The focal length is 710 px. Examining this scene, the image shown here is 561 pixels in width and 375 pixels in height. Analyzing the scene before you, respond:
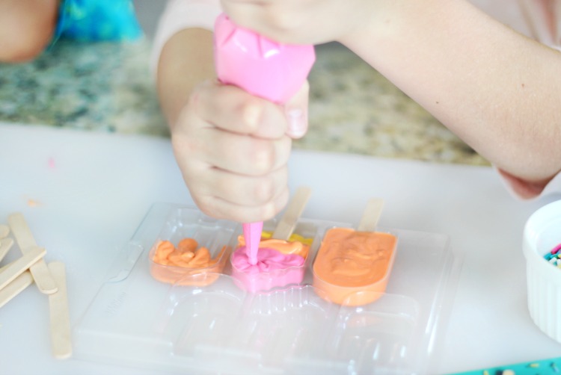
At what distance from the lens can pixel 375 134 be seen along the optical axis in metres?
0.94

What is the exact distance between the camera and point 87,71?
113 cm

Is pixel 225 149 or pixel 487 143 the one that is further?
pixel 487 143

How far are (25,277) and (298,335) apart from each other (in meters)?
0.24

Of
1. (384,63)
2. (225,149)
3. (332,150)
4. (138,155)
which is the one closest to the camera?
(225,149)

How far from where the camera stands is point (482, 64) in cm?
61

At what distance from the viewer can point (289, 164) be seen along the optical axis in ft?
2.45

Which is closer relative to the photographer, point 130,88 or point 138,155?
point 138,155

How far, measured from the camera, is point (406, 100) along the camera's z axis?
40.0 inches

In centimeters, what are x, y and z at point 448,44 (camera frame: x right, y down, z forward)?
(14, -12, 60)

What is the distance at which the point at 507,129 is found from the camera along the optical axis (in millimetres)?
627

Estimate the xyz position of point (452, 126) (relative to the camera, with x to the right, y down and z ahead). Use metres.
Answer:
(0.15, -0.05, 0.64)

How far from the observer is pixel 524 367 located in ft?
1.64

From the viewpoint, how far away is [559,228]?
1.82 ft

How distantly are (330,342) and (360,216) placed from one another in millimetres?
181

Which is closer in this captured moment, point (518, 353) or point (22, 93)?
point (518, 353)

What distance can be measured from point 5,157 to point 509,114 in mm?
515

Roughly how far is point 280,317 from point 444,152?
42 centimetres

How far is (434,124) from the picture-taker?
3.08 feet

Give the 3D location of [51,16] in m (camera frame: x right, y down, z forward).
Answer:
(-0.36, -0.27, 1.14)

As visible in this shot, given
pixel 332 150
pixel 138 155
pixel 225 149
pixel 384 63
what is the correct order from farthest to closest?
pixel 332 150, pixel 138 155, pixel 384 63, pixel 225 149

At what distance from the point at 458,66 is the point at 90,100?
1.96 ft

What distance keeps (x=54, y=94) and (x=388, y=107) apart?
1.59 feet
